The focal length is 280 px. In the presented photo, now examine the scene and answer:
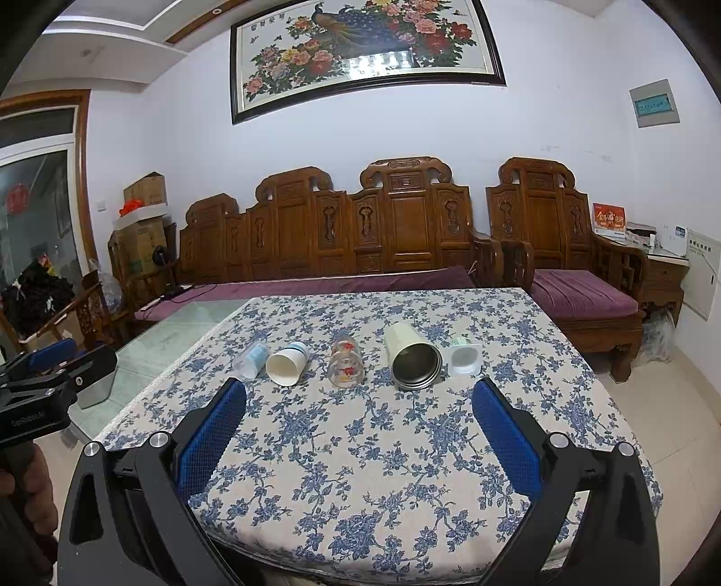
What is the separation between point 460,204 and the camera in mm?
1401

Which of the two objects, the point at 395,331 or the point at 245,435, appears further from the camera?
the point at 395,331

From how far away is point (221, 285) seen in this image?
5.738ft

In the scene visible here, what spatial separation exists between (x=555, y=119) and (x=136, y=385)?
230.5 cm

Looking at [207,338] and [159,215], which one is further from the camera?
[159,215]

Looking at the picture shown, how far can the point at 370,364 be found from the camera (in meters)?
0.552

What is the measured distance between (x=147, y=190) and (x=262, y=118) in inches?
44.45

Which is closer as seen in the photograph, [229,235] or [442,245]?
[442,245]

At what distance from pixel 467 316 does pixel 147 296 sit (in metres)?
1.986

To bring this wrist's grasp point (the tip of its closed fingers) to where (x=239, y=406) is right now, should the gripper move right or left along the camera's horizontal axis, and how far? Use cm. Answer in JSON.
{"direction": "left", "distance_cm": 5.0}

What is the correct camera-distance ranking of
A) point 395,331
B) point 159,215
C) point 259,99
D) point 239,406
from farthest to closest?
point 159,215, point 259,99, point 395,331, point 239,406

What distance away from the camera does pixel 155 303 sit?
150.6 centimetres

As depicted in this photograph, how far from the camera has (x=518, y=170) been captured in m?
1.263

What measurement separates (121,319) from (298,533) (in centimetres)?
207.7

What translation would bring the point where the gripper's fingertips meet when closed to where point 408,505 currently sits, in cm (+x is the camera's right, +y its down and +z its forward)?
(5.8, 20.1, 13.2)

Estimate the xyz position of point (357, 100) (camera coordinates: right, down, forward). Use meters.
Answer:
(-0.011, -1.225, 1.350)

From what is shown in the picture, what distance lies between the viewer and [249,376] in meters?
0.540

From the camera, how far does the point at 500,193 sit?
133.8 centimetres

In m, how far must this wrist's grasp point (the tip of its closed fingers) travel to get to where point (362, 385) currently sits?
0.382

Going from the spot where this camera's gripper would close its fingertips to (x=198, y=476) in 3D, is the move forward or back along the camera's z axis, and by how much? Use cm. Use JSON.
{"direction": "back", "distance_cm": 6.5}

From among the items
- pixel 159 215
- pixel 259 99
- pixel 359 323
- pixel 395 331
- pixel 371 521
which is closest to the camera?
pixel 371 521

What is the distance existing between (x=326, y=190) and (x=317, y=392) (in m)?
1.375

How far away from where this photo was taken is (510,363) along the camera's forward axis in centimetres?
48.3

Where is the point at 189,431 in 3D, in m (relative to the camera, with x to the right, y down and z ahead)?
(-0.055, 0.041, 0.071)

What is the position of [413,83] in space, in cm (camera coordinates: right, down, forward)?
(32.5, -130.5, 123.6)

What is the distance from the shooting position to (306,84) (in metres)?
1.341

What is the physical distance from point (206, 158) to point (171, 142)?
1.657 feet
